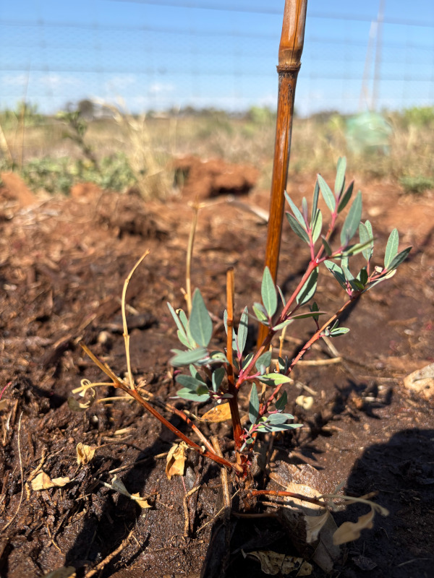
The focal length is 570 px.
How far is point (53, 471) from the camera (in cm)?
33.5
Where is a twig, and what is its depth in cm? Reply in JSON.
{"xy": [125, 320], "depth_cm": 30.5}
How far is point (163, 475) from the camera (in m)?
0.346
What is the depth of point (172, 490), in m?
0.338
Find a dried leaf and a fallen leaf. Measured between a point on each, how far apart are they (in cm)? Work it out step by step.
Dried leaf: pixel (48, 482), depth ≈ 32.6 cm
Fallen leaf: pixel (126, 493), depth ≈ 32.6 cm
Offset in the image plane ≈ 4.5 cm
Depth offset = 32.6 − 32.6 = 0.0 cm
Distance = √(offset in the image plane² + depth offset²) = √(4.5² + 0.0²) = 4.5 cm
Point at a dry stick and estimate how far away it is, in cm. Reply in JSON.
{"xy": [231, 370], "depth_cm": 28.0}
